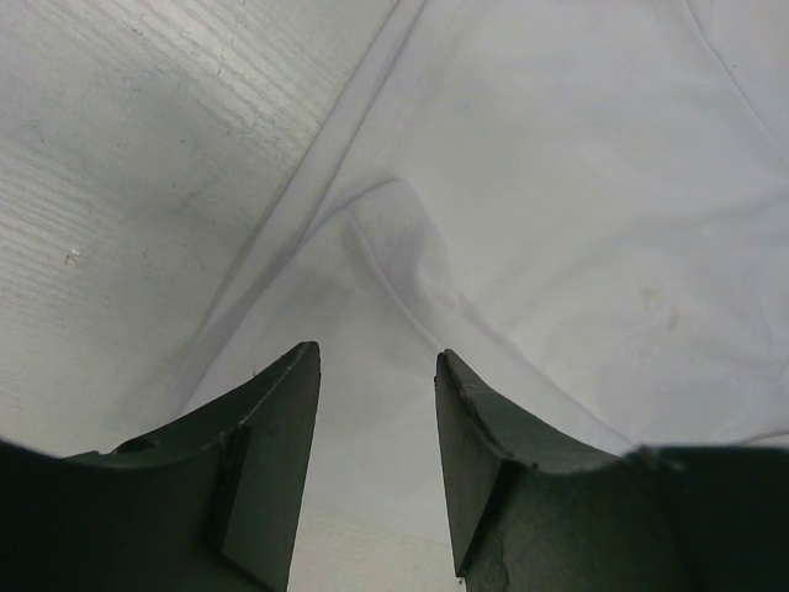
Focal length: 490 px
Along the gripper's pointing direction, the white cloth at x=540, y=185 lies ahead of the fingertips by 10.2 cm.
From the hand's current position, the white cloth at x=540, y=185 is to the right.
